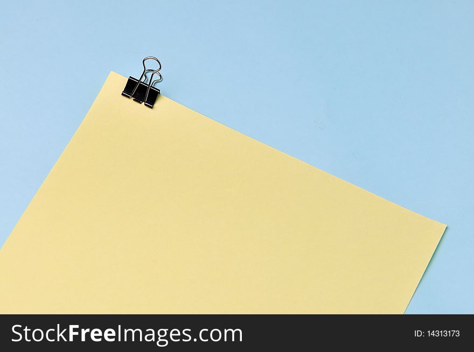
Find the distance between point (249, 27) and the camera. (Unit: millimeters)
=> Looks like 464 mm.
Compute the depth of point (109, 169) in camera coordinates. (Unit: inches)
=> Somewhere near 16.6 in.
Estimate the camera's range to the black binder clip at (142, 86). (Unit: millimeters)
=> The depth is 433 mm.
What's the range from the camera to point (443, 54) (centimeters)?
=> I'd say 46.9 cm.
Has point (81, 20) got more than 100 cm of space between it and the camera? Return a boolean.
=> False
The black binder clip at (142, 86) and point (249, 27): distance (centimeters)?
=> Roughly 8.2 cm.
